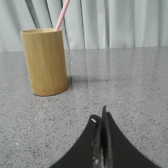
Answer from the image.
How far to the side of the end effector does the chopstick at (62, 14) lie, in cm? 7.0 centimeters left
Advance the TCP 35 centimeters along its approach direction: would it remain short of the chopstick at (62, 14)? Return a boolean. false
